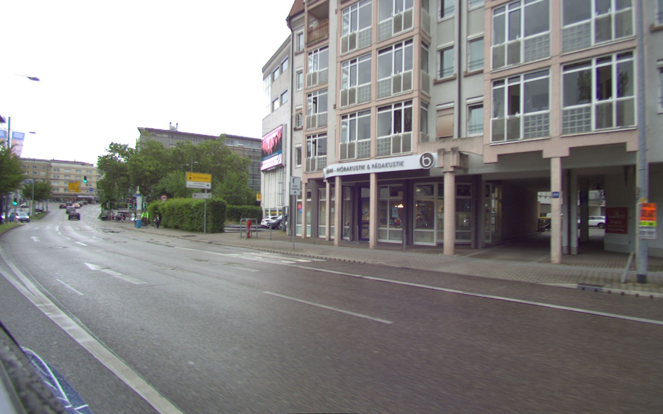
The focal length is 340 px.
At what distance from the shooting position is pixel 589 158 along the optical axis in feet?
40.0

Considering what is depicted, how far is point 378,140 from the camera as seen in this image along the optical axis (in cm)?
1663

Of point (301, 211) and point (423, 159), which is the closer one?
point (423, 159)

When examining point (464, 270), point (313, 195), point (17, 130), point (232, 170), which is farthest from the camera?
point (232, 170)

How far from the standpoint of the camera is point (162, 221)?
37.2 meters

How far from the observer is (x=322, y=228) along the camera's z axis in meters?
23.7

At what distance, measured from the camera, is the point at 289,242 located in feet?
74.9

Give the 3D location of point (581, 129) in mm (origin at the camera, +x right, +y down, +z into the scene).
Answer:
(8456, -2452, 11410)

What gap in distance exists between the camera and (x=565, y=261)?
12.1 metres

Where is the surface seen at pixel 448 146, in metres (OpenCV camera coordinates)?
(5.07, -2.41, 14.28)

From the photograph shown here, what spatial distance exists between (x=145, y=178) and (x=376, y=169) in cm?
5659

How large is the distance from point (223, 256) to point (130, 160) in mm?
57166

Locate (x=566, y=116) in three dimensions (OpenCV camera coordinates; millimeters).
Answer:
(8279, -3014, 11898)

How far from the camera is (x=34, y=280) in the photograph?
8.11 meters

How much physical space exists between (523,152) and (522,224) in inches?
494

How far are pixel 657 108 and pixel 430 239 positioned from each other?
33.8 ft

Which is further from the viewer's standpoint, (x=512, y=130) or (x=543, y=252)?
(x=543, y=252)

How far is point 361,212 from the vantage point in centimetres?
2157

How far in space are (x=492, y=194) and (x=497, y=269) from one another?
8.66m

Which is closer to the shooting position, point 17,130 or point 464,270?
point 464,270

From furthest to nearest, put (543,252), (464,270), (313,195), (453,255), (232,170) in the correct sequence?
(232,170), (313,195), (543,252), (453,255), (464,270)

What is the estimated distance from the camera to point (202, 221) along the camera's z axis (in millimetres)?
28537

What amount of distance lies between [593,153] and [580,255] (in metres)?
4.46
